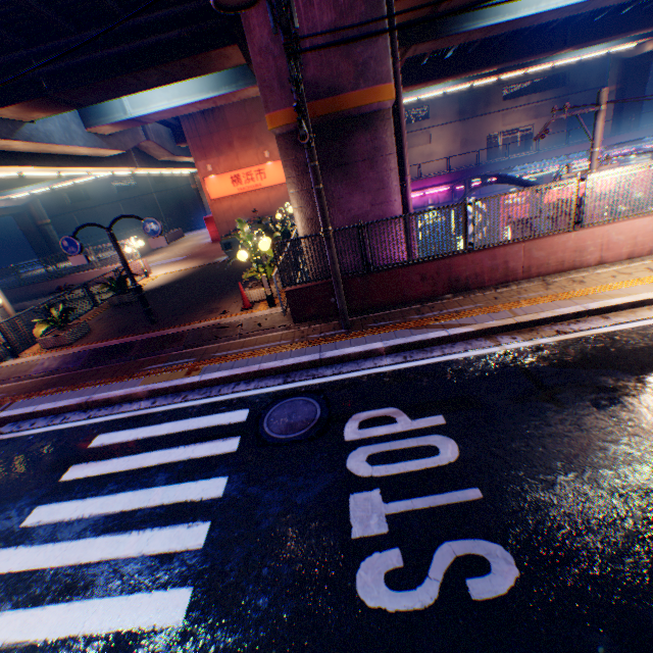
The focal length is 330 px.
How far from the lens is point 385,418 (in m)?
5.32

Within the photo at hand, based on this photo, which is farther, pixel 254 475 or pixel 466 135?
pixel 466 135

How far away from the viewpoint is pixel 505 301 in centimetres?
762

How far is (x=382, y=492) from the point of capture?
4.16 meters

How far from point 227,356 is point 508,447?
20.3ft

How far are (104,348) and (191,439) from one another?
19.4 ft

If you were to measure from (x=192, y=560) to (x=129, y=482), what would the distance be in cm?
210

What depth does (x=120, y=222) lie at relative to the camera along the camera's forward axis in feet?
162

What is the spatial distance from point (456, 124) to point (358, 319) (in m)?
48.3

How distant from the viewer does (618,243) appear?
7984 millimetres

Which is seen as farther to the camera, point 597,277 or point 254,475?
point 597,277

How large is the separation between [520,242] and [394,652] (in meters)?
8.30

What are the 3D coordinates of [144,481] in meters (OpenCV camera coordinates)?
(-2.90, 2.46, 5.20)

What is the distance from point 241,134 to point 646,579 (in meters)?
27.3

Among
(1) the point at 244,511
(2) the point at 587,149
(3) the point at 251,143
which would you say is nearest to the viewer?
(1) the point at 244,511

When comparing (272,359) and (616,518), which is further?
(272,359)

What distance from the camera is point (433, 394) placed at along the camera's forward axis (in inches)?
221

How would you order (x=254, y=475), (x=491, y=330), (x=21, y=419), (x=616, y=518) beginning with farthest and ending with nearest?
(x=21, y=419), (x=491, y=330), (x=254, y=475), (x=616, y=518)

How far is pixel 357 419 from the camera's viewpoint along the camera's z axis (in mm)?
5434

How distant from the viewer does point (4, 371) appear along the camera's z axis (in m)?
9.91

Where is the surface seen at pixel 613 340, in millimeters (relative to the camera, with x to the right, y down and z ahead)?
(5185, 249, 5895)

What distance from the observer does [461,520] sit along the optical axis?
365 centimetres

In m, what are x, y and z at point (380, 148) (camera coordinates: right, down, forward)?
(1.40, -4.66, 8.54)
